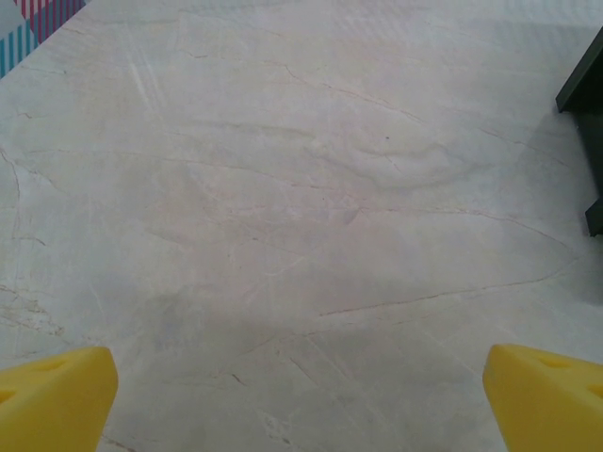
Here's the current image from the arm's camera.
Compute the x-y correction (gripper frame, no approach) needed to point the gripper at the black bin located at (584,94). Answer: 16.3 centimeters to the right, then 4.9 centimeters up
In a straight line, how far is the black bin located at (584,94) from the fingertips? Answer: 22.7 centimeters
